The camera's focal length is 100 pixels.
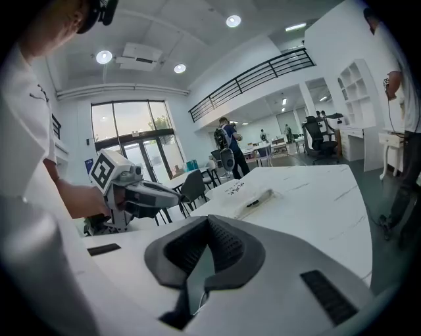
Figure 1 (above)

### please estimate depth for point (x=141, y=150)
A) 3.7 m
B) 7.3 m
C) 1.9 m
A)

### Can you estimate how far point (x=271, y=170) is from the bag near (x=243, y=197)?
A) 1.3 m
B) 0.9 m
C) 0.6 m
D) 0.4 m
D)

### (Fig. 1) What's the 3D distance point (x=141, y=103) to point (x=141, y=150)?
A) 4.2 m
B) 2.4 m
B)

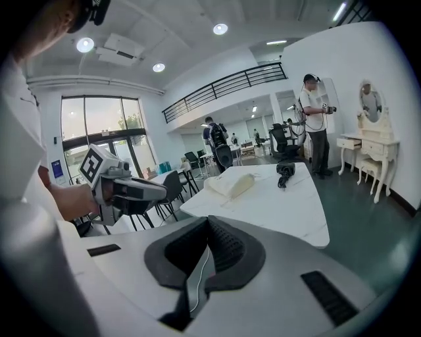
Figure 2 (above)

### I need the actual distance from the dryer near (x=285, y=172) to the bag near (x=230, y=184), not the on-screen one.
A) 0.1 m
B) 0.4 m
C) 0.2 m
B)

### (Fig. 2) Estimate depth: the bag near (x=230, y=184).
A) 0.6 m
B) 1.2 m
A)

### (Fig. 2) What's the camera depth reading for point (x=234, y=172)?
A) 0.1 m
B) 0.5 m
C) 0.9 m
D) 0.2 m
C)

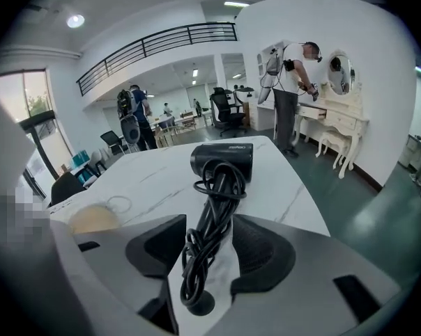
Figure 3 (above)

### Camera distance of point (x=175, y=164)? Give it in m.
0.3 m

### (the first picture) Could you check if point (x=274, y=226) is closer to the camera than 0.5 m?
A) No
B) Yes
B)

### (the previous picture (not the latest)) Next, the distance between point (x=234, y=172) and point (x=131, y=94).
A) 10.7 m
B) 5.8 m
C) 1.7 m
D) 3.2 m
B)

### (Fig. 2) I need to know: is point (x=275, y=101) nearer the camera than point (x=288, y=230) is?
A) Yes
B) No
B)

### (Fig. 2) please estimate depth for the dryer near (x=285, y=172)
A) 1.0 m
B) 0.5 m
B)

